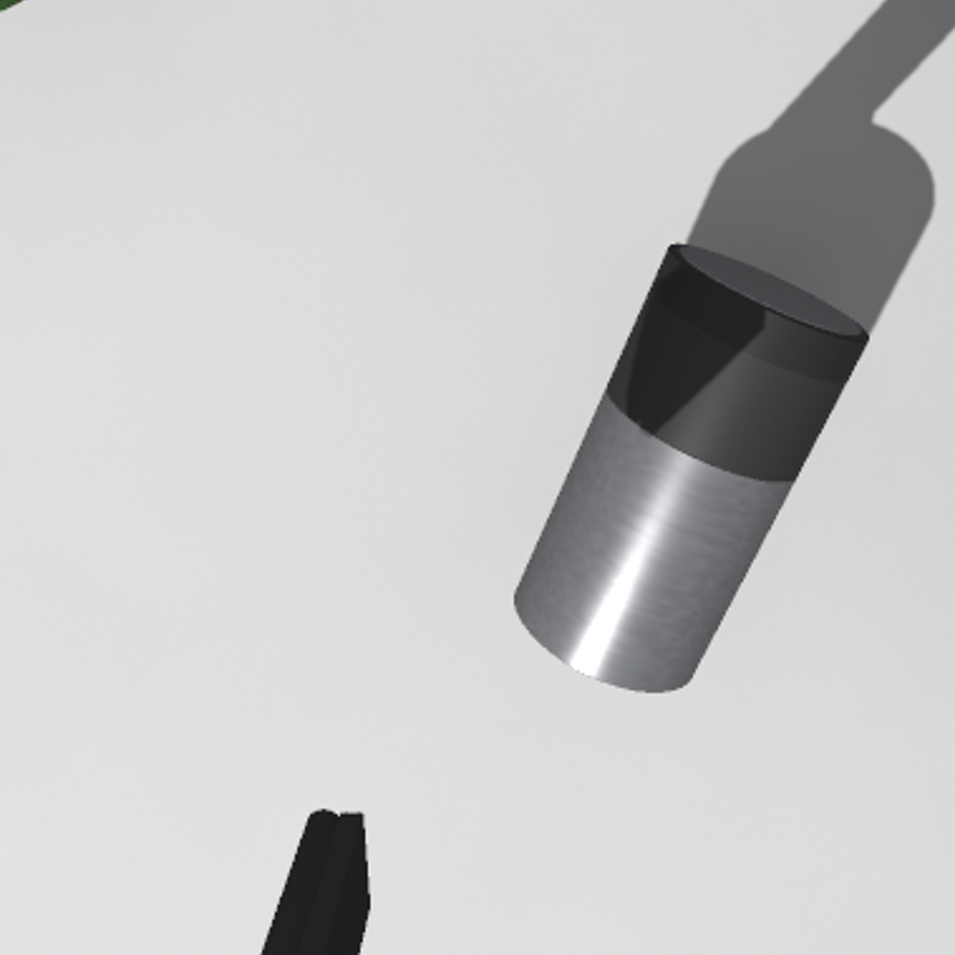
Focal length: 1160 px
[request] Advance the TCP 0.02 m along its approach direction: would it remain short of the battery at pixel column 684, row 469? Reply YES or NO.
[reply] YES
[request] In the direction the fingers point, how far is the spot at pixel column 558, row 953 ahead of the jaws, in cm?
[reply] Roughly 6.7 cm
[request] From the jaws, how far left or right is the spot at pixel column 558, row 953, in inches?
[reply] 0.5 in left
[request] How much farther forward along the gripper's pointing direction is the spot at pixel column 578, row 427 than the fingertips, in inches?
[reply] Roughly 2.6 in
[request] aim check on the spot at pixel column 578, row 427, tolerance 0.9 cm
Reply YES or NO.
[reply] NO
